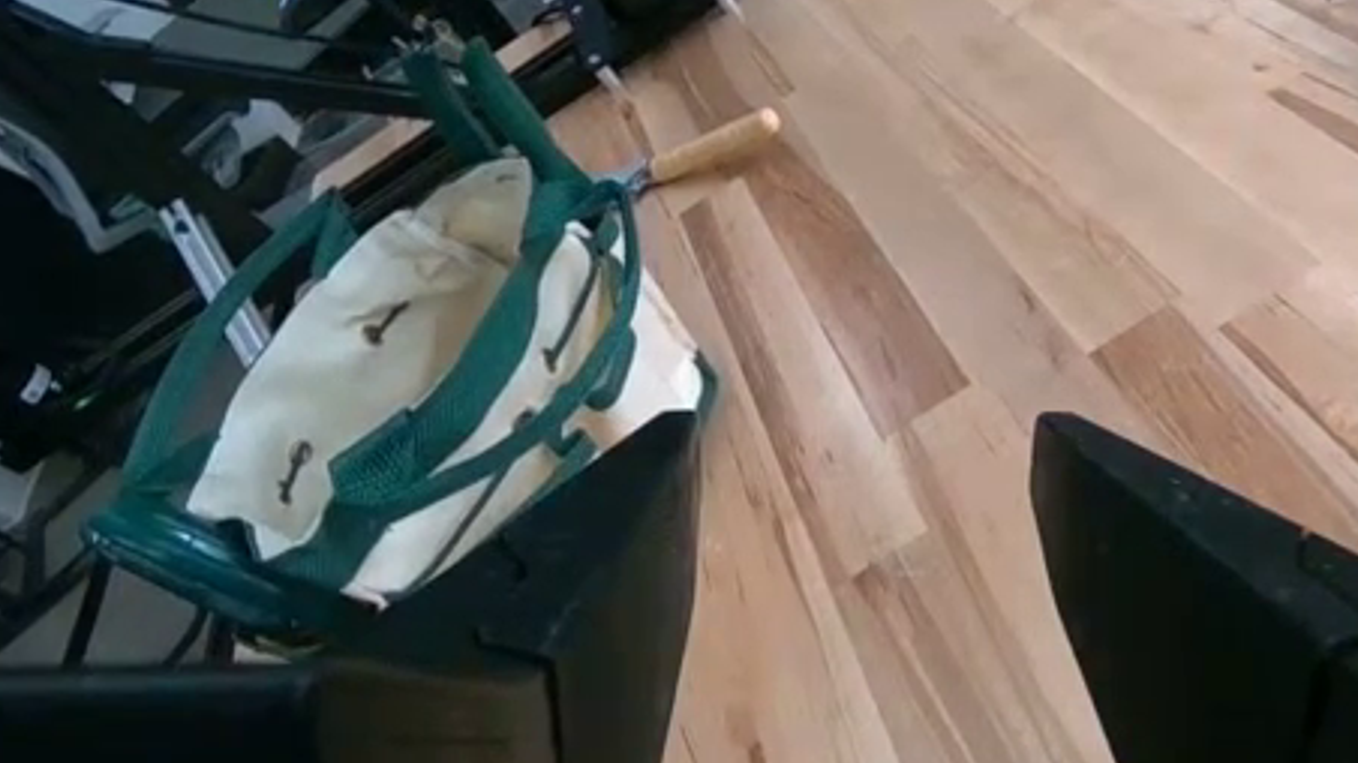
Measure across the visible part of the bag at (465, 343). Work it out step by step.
Physical size ≈ 19.2 cm
Edge pixels: (239, 621), (598, 181)
Apparent size = √((598 − 239)² + (621 − 181)²) = 568 px
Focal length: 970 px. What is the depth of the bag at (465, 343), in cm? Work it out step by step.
Distance = focal length × physical size ÷ apparent size = 970 × 19.2 ÷ 568 = 32.8 cm
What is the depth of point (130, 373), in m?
0.803
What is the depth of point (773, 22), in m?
0.687
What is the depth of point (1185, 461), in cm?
33.6
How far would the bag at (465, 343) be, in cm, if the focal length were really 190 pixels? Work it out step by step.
Distance = focal length × physical size ÷ apparent size = 190 × 19.2 ÷ 568 = 6.4 cm
